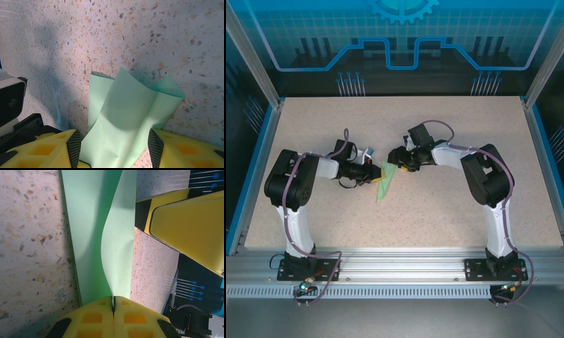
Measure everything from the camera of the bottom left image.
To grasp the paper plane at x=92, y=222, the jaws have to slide left.
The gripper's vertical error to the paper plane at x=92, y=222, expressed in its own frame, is 5.3 cm up.
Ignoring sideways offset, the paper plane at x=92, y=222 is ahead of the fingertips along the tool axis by 1.1 cm.
